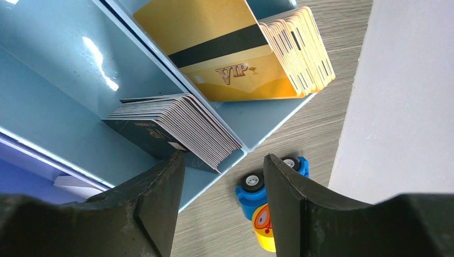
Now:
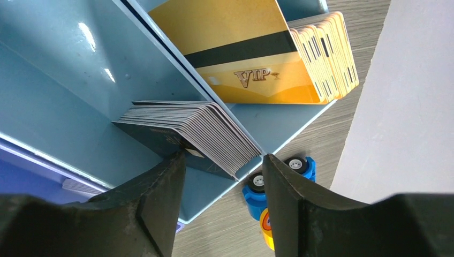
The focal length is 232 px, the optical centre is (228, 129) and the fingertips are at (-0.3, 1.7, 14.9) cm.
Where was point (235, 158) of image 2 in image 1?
[215, 151]
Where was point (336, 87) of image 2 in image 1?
[312, 80]
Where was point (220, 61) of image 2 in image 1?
[202, 59]
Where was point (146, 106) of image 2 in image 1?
[132, 103]
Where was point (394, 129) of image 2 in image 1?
[387, 128]
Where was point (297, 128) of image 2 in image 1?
[277, 122]
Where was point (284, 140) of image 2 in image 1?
[265, 134]
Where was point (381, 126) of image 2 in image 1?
[375, 126]
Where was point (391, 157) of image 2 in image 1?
[386, 156]
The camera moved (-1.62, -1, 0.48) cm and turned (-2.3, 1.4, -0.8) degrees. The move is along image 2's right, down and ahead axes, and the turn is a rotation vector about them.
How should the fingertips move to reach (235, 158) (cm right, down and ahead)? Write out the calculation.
In image 1: (215, 151)
Lens distortion: small
Without the rotation = (215, 151) rotated by (2.3, -1.4, 0.8) degrees = (209, 141)
Shift in x = 209 - 235 = -26 px
Pixels from centre = 209 - 228 = -19 px
Depth = (focal length * move right - pixels from centre * move ahead) / shift = (232 * (-1.62) - (-19) * 0.48) / (-26) = (-375.84 - (-9.12)) / (-26) = -366.72 / (-26) = 14.1 cm
Right of the camera = (x - centre x) * depth / focal length = (235 - 228) * 14.1 / 232 = 0.4 cm
Down from the camera = (y - centre y) * depth / focal length = (158 - 129) * 14.1 / 232 = 1.8 cm
Offset = (right, down, depth) - fingertips = (0.4, 1.8, 14.1) - (-0.3, 1.7, 14.9) = (0.7, 0.1, -0.8) cm
Between the fingers? yes
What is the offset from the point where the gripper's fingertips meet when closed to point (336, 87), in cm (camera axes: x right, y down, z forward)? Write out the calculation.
In image 1: (312, 80)
Lens distortion: small
Without the rotation = (312, 80) rotated by (2.3, -1.4, 0.8) degrees = (307, 72)
Shift in x = 307 - 336 = -29 px
Pixels from centre = 307 - 228 = 79 px
Depth = (focal length * move right - pixels from centre * move ahead) / shift = (232 * (-1.62) - 79 * 0.48) / (-29) = (-375.84 - 37.92) / (-29) = -413.76 / (-29) = 14.3 cm
Right of the camera = (x - centre x) * depth / focal length = (336 - 228) * 14.3 / 232 = 6.7 cm
Down from the camera = (y - centre y) * depth / focal length = (87 - 129) * 14.3 / 232 = -2.6 cm
Offset = (right, down, depth) - fingertips = (6.7, -2.6, 14.3) - (-0.3, 1.7, 14.9) = (7.0, -4.3, -0.6) cm
Between the fingers? no
